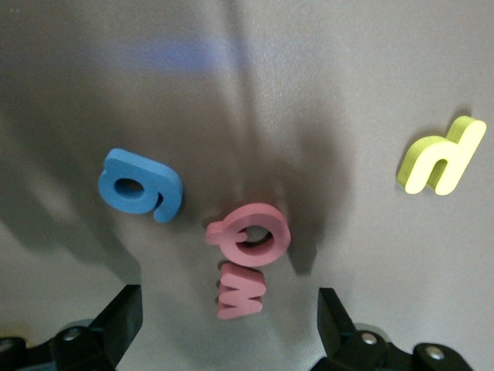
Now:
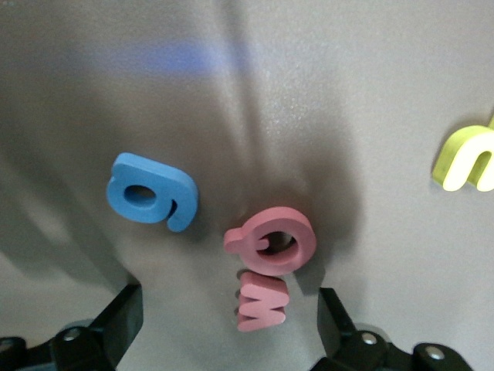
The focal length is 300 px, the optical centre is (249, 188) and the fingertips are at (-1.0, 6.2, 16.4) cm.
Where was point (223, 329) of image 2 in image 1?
[204, 317]
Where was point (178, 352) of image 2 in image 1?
[162, 340]
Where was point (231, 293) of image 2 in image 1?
[212, 282]
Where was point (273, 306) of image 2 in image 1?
[251, 296]
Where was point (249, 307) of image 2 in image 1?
[228, 295]
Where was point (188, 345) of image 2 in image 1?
[172, 332]
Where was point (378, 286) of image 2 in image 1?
[349, 280]
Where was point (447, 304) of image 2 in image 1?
[413, 299]
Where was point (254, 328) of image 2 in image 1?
[233, 316]
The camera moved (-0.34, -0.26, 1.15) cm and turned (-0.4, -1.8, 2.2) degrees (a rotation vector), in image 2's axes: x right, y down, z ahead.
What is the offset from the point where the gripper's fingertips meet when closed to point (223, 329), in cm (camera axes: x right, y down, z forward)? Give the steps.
In image 1: (204, 317)
Lens distortion: small
Corrected for the turn = (204, 317) rotated by (0.4, 1.8, -2.2) degrees = (219, 315)
Shift in y = 315 - 329 = -14 px
Pixels from centre = 315 - 188 = 127 px
Depth = (focal length · move down - pixels from centre · move ahead) / shift = (300 · (-0.26) - 127 · 1.15) / (-14) = (-78 - 146.05) / (-14) = -224.05 / (-14) = 16.0 cm
Right of the camera = (x - centre x) · depth / focal length = (223 - 249) · 16.0 / 300 = -1.4 cm
Down from the camera = (y - centre y) · depth / focal length = (329 - 188) · 16.0 / 300 = 7.5 cm
Offset = (right, down, depth) - fingertips = (-1.4, 7.5, 16.0) - (-1.0, 6.2, 16.4) = (-0.4, 1.3, -0.4) cm
Would the fingertips close on that exact spot? maybe
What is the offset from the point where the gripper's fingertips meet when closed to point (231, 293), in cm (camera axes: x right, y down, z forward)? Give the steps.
In image 1: (212, 282)
Lens distortion: small
Corrected for the turn = (212, 282) rotated by (0.4, 1.8, -2.2) degrees = (225, 281)
Shift in y = 281 - 293 = -12 px
Pixels from centre = 281 - 188 = 93 px
Depth = (focal length · move down - pixels from centre · move ahead) / shift = (300 · (-0.26) - 93 · 1.15) / (-12) = (-78 - 106.95) / (-12) = -184.95 / (-12) = 15.4 cm
Right of the camera = (x - centre x) · depth / focal length = (231 - 249) · 15.4 / 300 = -0.9 cm
Down from the camera = (y - centre y) · depth / focal length = (293 - 188) · 15.4 / 300 = 5.4 cm
Offset = (right, down, depth) - fingertips = (-0.9, 5.4, 15.4) - (-1.0, 6.2, 16.4) = (0.1, -0.8, -1.0) cm
Would the fingertips close on that exact spot? yes
